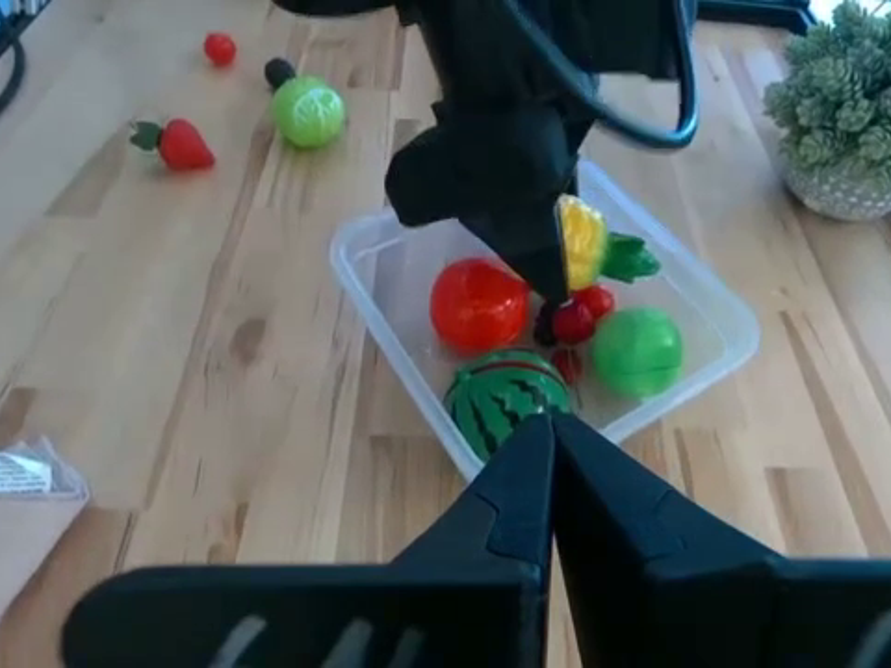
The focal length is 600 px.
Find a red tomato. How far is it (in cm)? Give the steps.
Location: (477, 294)
Opposite edges: (431, 307), (526, 307)
Apparent span = 526 - 431 = 95 px
Real span: about 5.4 cm
Depth = focal length * real span / apparent span = 600 * 5.4 / 95 = 34.1 cm
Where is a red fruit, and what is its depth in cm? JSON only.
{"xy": [218, 43], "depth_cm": 52.4}
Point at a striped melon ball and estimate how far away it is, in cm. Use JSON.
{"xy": [507, 388], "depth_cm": 28.1}
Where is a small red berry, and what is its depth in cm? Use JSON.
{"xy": [606, 303], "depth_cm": 36.2}
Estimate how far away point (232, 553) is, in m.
0.29
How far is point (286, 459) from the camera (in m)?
0.32
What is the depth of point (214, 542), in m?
0.29
